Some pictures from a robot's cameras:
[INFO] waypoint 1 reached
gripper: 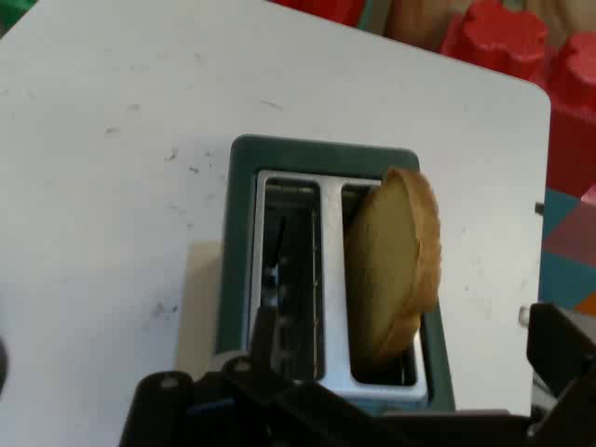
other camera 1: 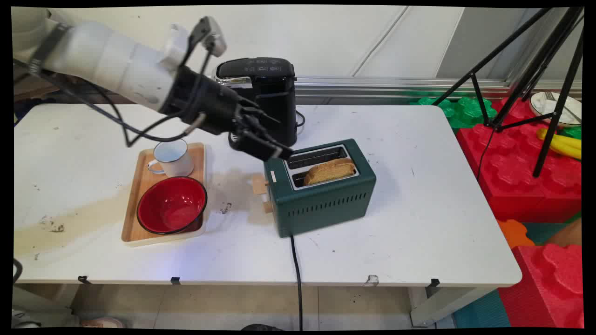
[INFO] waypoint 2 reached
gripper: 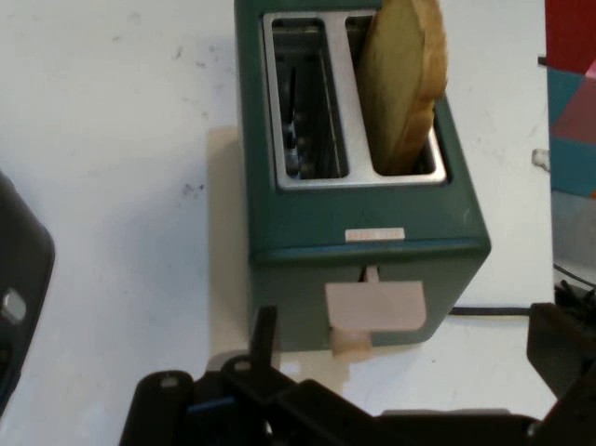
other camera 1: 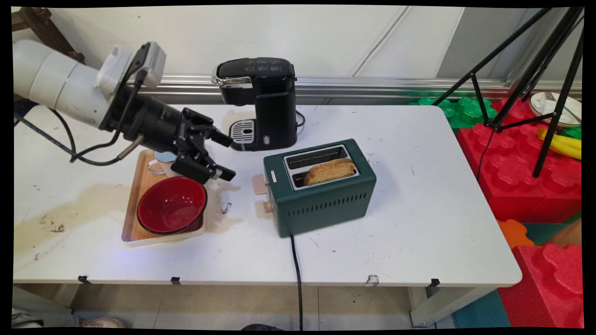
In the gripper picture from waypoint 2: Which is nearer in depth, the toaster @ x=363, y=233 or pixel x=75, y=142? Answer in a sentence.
The toaster @ x=363, y=233 is closer.
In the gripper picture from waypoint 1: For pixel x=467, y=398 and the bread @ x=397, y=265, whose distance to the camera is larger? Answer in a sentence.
It would be pixel x=467, y=398.
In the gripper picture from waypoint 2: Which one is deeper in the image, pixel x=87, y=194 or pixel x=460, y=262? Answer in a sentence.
Pixel x=87, y=194 is further away.
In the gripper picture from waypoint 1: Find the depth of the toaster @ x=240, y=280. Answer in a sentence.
It's 0.312 m away.
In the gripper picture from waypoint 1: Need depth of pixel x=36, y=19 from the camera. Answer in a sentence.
It's about 0.617 m away.
